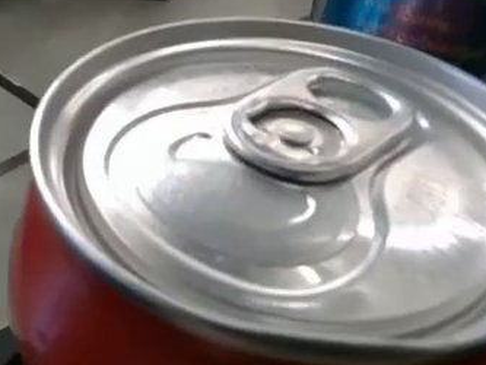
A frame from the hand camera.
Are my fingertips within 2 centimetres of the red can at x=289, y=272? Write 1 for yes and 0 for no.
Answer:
0
